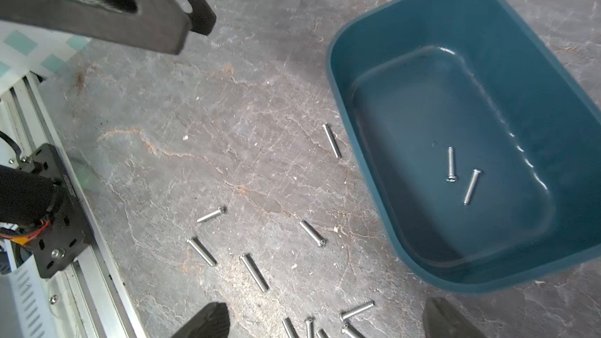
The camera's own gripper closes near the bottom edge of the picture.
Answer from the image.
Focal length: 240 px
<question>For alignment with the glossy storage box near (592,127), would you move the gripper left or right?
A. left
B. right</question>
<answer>B</answer>
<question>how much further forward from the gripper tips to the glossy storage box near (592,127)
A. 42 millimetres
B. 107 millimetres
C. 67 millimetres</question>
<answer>B</answer>
